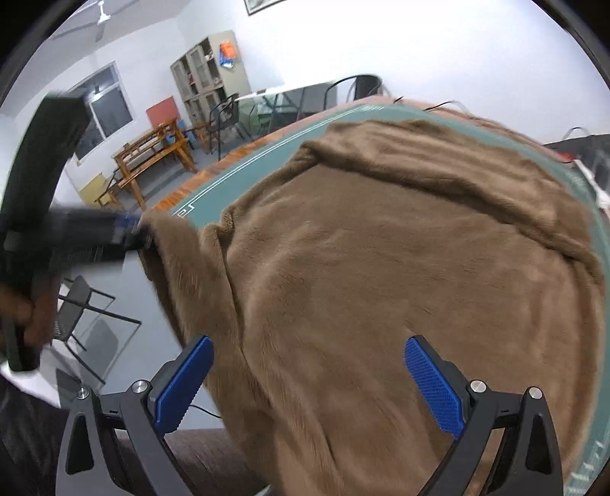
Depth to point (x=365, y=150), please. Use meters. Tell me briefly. The distance from the camera to point (x=365, y=150) is 0.300 meters.
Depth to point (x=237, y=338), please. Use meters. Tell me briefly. The distance from the camera to point (x=237, y=338) is 0.169 meters.
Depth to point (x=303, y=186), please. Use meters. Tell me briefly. The distance from the camera to point (x=303, y=186) is 0.307 meters.
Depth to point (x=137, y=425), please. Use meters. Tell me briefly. The distance from the camera to point (x=137, y=425) is 0.043 meters.
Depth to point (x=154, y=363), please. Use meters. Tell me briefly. The distance from the camera to point (x=154, y=363) is 1.020 meters.
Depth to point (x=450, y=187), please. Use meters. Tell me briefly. The distance from the camera to point (x=450, y=187) is 0.231 meters.
